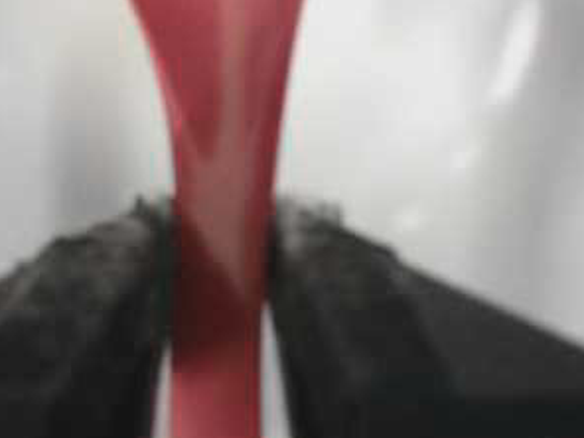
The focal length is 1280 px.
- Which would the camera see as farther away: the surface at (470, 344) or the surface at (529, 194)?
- the surface at (529, 194)
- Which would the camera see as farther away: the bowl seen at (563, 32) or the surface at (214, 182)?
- the bowl seen at (563, 32)
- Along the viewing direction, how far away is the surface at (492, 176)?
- 203 mm
